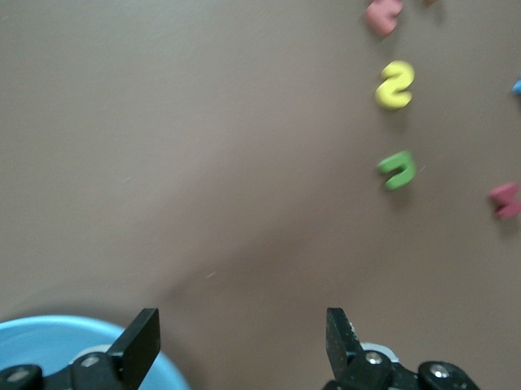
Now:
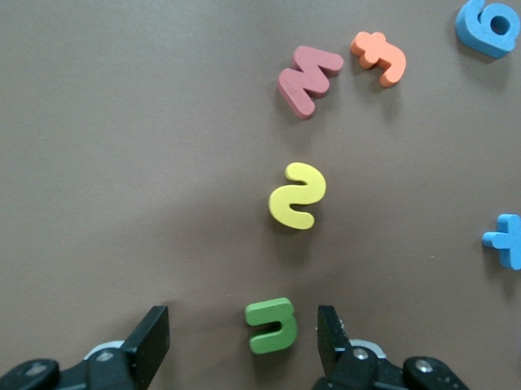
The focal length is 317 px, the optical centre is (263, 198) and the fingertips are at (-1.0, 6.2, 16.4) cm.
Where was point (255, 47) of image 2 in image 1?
out of view
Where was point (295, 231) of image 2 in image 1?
[396, 110]
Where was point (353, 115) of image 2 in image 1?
[417, 24]
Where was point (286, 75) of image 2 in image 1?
[372, 8]
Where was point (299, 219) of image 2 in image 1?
[399, 100]
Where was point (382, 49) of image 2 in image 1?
out of view
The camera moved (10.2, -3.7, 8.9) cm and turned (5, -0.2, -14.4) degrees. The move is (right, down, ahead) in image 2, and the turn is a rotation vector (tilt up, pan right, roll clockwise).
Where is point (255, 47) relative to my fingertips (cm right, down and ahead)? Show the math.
Match in image 1: out of view, so can't triangulate
Depth ~ 16.0 cm
Right of the camera = (x - centre x) * depth / focal length = (255 - 263) * 16.0 / 317 = -0.4 cm
Down from the camera = (y - centre y) * depth / focal length = (47 - 198) * 16.0 / 317 = -7.6 cm
Offset = (right, down, depth) - fingertips = (-0.4, -7.6, 16.0) - (-1.0, 6.2, 16.4) = (0.6, -13.8, -0.4) cm
If I closed now, would that point be between the fingertips? no
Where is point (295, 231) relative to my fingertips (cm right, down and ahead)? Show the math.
Match in image 1: (396, 110)
Lens distortion: small
Corrected for the turn = (396, 110) rotated by (-5, 0.2, 14.4) degrees = (409, 174)
Disparity in x = 409 - 295 = 114 px
Pixels from centre = 409 - 263 = 146 px
Depth = (focal length * move right - pixels from centre * move ahead) / disparity = (317 * 10.2 - 146 * 8.9) / 114 = (3233.4 - 1299.4) / 114 = 1934 / 114 = 17.0 cm
Right of the camera = (x - centre x) * depth / focal length = (295 - 263) * 17.0 / 317 = 1.7 cm
Down from the camera = (y - centre y) * depth / focal length = (231 - 198) * 17.0 / 317 = 1.8 cm
Offset = (right, down, depth) - fingertips = (1.7, 1.8, 17.0) - (-1.0, 6.2, 16.4) = (2.7, -4.4, 0.6) cm
If I closed now, would that point be between the fingertips? no
